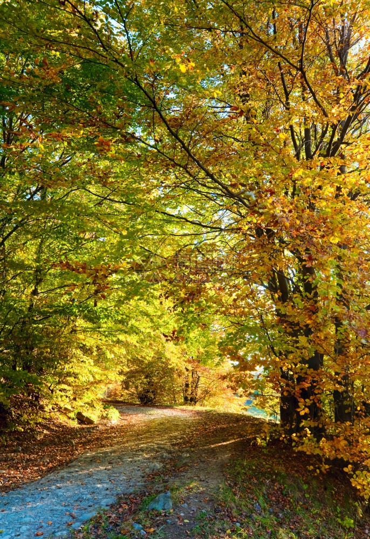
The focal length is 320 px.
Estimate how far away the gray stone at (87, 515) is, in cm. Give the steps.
Edges: (76, 514), (96, 512)
Actual size: about 30.4 cm
Size in pixels = sqrt((96 - 76)^2 + (514 - 512)^2) = 20 px
Distance from the camera = focal length * actual size / size in pixels = 320 * 30.4 / 20 = 486.4 cm
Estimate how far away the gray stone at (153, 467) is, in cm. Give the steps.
Edges: (145, 470), (162, 464)
Actual size: about 40.6 cm
Size in pixels = sqrt((162 - 145)^2 + (470 - 464)^2) = 18 px
Distance from the camera = focal length * actual size / size in pixels = 320 * 40.6 / 18 = 721.8 cm
